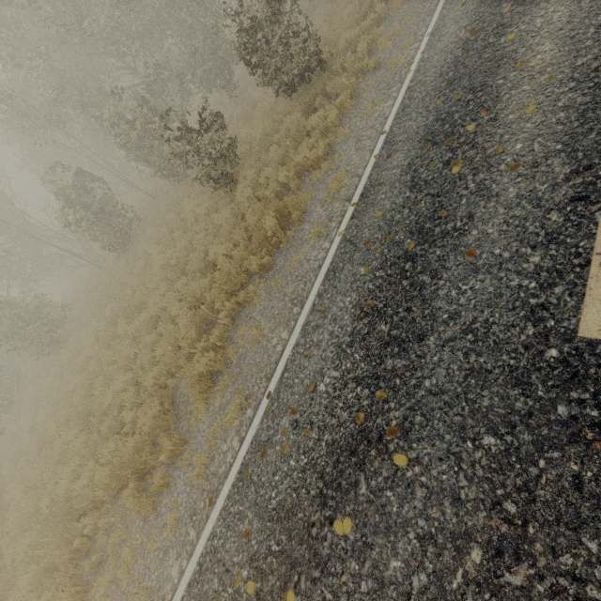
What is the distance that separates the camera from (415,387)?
3350 mm

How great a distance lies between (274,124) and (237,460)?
1073 centimetres

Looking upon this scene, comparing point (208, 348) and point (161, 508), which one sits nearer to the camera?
point (161, 508)

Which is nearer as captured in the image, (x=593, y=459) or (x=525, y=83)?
(x=593, y=459)

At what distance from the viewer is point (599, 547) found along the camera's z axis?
2.05 m

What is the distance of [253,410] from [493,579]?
12.0 ft

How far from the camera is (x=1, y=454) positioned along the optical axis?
1428cm

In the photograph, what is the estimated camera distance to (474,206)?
156 inches

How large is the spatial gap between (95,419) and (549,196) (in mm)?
11603

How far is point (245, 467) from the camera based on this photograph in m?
4.50

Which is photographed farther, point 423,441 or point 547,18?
point 547,18

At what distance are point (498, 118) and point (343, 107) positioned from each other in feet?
16.8

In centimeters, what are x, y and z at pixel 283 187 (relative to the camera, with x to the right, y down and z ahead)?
(-50, -329, 873)

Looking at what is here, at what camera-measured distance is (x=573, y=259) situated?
2.94 meters

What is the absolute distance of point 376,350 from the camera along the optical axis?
392cm

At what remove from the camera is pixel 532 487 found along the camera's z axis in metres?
2.38

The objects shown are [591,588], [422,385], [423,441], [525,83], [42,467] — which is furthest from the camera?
[42,467]

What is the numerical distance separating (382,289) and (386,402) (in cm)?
159

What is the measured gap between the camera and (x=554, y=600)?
206cm

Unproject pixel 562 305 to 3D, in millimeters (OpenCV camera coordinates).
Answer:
(2458, 49, 2824)

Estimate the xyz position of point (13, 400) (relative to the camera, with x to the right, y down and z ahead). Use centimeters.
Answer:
(-1577, 550, 1652)

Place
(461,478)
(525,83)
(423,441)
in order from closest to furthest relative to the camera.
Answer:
(461,478)
(423,441)
(525,83)

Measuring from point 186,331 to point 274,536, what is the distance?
208 inches
